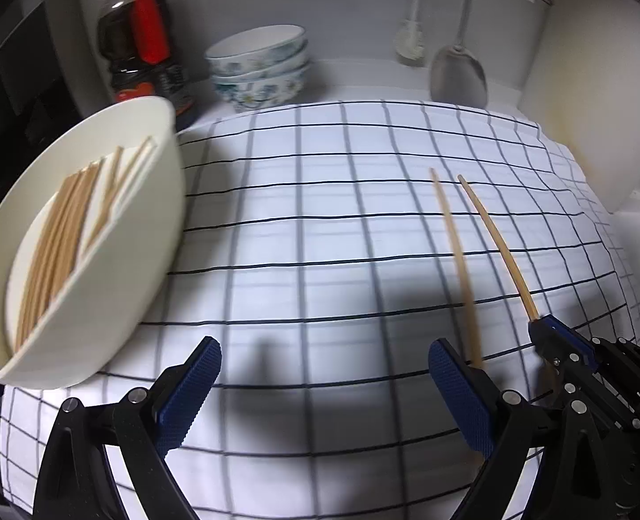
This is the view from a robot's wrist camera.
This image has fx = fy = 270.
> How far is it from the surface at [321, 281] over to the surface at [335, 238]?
Straight line: 3.6 cm.
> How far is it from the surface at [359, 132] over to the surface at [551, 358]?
Straight line: 25.5 cm.
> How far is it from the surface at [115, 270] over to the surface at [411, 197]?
Straight line: 21.4 cm.
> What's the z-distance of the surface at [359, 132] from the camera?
It's about 25.2 cm away.
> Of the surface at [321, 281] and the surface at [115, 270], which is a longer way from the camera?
Looks like the surface at [321, 281].
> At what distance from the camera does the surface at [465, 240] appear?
It's 18.9 cm away.
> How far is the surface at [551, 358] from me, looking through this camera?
The depth is 11.3 cm.
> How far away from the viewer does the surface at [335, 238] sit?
19.1 cm, roughly.
